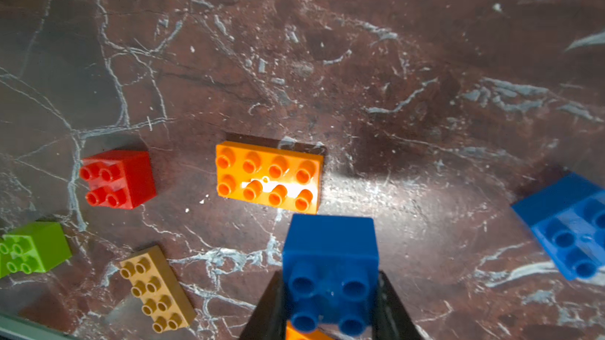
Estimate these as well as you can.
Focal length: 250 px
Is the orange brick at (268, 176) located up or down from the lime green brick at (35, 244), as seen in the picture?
up
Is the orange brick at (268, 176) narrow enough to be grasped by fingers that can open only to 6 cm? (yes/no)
yes
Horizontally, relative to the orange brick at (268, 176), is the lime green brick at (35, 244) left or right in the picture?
left
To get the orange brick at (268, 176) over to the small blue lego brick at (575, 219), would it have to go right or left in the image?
right
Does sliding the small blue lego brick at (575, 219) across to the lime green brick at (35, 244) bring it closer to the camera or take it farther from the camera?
farther
